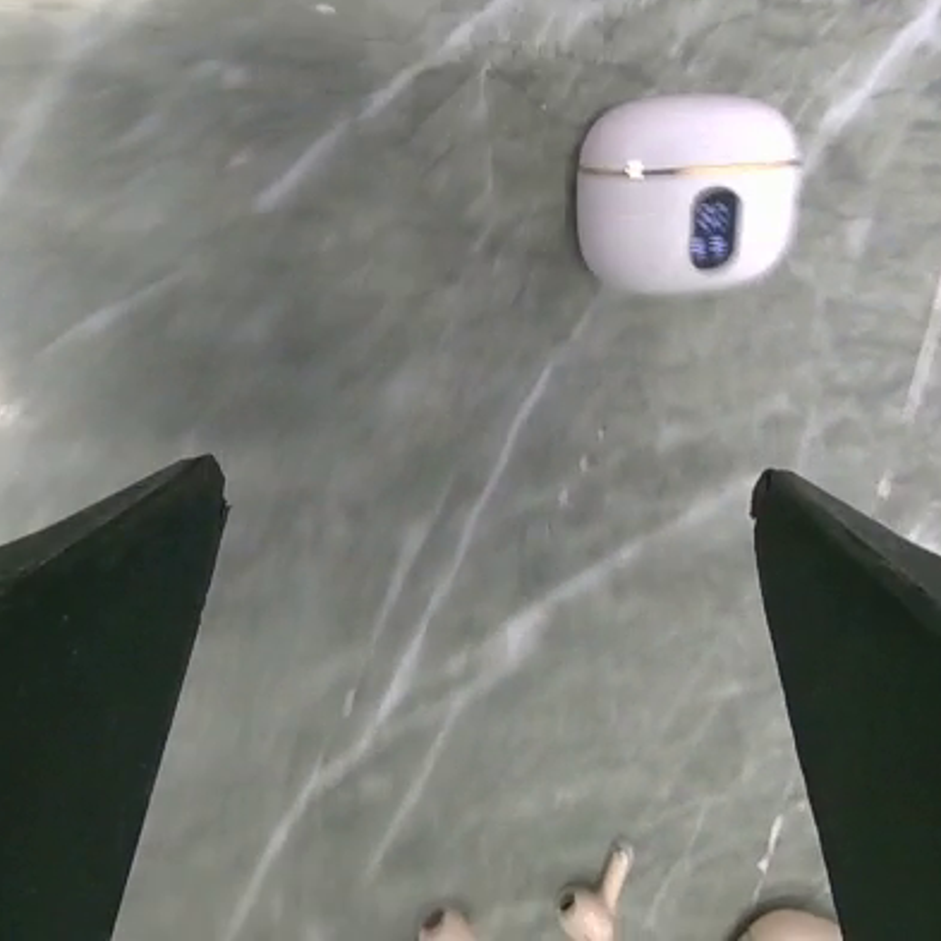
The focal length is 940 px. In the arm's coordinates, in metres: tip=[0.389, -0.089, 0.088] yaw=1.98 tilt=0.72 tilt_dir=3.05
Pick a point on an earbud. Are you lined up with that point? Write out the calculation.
Earbud: pixel (587, 906)
Where the gripper would land if lowered vertically: (376, 371)
Gap right in the image ≈ 0.058 m
Gap up in the image ≈ -0.172 m
Image right, in the arm's axes = (cos(yaw), sin(yaw)) = (cos(1.98), sin(1.98)) = (-0.398, 0.917)
Image up, in the arm's axes = (-sin(yaw), cos(yaw)) = (-0.917, -0.398)
Move = gap right · image right + gap up · image up = 0.058 · (-0.398, 0.917) + (-0.172) · (-0.917, -0.398) = (0.135, 0.122) m
Goal = tip + move = (0.389, -0.089) + (0.135, 0.122) = (0.524, 0.033) m
Distance to move = √(0.135² + 0.122²) = 0.182 m
Lined up (within 0.02 m)? 0.182 ≥ 0.02, so no
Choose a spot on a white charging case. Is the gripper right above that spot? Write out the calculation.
White charging case: pixel (688, 180)
Where the gripper would land if lowered vertically: (376, 371)
Gap right in the image ≈ 0.063 m
Gap up in the image ≈ 0.043 m
Image right, in the arm's axes = (cos(yaw), sin(yaw)) = (cos(1.98), sin(1.98)) = (-0.398, 0.917)
Image up, in the arm's axes = (-sin(yaw), cos(yaw)) = (-0.917, -0.398)
Move = gap right · image right + gap up · image up = 0.063 · (-0.398, 0.917) + 0.043 · (-0.917, -0.398) = (-0.065, 0.041) m
Goal = tip + move = (0.389, -0.089) + (-0.065, 0.041) = (0.324, -0.048) m
Distance to move = √((-0.065)² + 0.041²) = 0.077 m
Lined up (within 0.02 m)? 0.077 ≥ 0.02, so no
